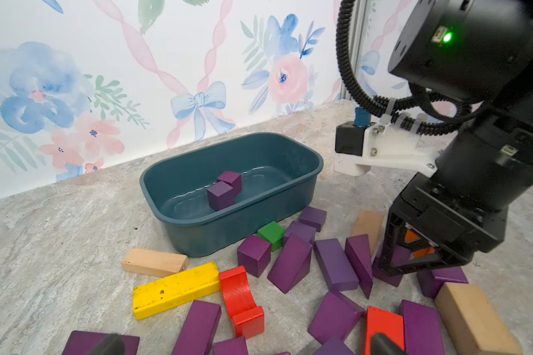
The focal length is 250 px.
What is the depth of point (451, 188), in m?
0.19
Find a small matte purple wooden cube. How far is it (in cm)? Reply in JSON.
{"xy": [339, 313], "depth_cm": 22.7}
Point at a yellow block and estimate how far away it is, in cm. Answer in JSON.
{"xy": [175, 290], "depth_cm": 26.4}
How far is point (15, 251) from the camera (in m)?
0.34
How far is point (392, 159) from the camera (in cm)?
21.9
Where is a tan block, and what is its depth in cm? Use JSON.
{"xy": [483, 340], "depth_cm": 19.7}
